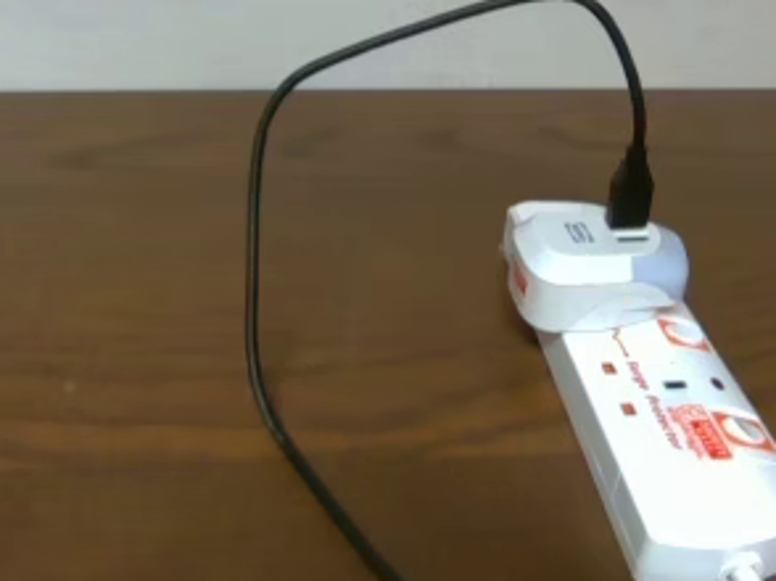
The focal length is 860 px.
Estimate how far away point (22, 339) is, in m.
0.372
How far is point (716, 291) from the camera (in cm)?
41.5
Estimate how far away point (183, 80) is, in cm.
60.2
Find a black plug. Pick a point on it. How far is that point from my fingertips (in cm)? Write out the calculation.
Where the fingertips would meet: at (359, 534), depth ≈ 9.5 cm
Black plug: at (629, 183), depth ≈ 34.5 cm
Ahead = object depth - fingertip depth = 34.5 - 9.5 = 25.0 cm
Right of the fingertips ≈ 10.8 cm
Down from the fingertips ≈ -4.9 cm
Total distance = √(ahead² + right² + down²) = √(25.0² + 10.8² + (-4.9)²) = 27.7 cm
